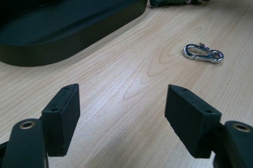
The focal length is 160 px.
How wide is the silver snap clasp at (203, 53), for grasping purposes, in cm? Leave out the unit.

2.1

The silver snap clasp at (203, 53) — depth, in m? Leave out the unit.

0.205

